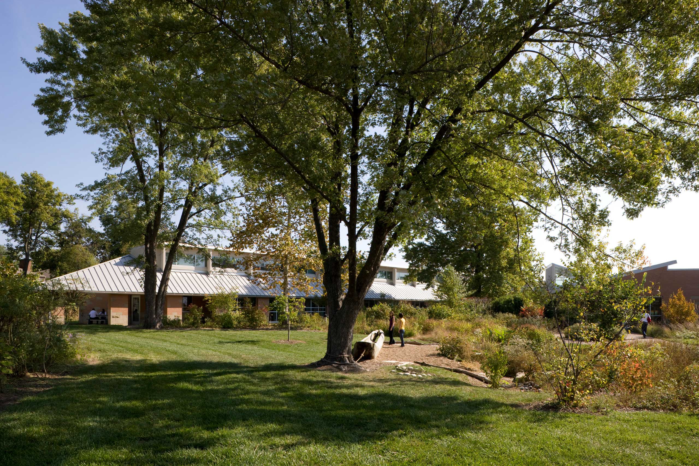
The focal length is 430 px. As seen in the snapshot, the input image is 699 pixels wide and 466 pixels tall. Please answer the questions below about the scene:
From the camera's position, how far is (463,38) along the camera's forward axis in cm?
880

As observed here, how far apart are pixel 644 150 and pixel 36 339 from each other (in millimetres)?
12218

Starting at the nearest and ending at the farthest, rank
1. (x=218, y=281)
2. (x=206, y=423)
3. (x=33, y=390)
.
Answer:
(x=206, y=423), (x=33, y=390), (x=218, y=281)

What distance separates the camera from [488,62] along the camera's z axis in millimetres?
9039

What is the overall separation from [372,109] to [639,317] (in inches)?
288

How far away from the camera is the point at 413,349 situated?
17.4 metres

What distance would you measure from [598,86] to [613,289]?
14.5ft

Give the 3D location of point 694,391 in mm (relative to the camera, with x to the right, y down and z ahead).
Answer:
(6298, 2901, 7797)

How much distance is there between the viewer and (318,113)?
11.2 metres

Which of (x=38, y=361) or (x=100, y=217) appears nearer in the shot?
(x=38, y=361)

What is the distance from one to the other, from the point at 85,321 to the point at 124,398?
90.2 feet

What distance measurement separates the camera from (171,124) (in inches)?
429

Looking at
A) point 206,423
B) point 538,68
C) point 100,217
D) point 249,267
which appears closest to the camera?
point 206,423

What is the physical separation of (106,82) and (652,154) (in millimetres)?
16879

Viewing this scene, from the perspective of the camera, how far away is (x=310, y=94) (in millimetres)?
10516

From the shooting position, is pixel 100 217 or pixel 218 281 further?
pixel 218 281

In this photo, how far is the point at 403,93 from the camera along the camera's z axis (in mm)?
8953

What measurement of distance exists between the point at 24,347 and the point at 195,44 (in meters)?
7.13

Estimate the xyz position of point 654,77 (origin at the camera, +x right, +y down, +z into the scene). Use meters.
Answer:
(6.76, -3.44, 9.47)

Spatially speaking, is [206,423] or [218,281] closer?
[206,423]

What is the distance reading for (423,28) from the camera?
8.54m

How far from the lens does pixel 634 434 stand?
19.4ft

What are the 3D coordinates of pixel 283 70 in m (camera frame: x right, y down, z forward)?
(-1.36, -3.36, 8.84)
